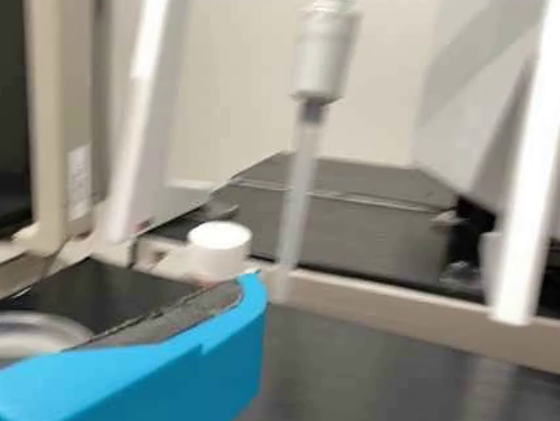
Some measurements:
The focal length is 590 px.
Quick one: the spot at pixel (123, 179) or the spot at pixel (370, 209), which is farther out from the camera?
the spot at pixel (370, 209)
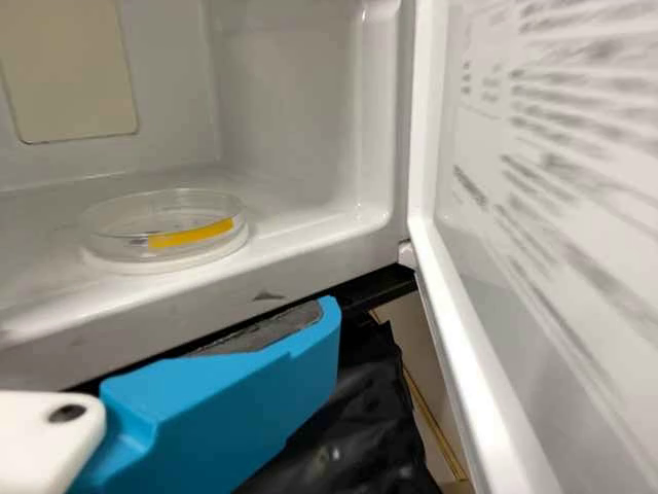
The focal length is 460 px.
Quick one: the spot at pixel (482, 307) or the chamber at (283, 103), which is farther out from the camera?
the chamber at (283, 103)
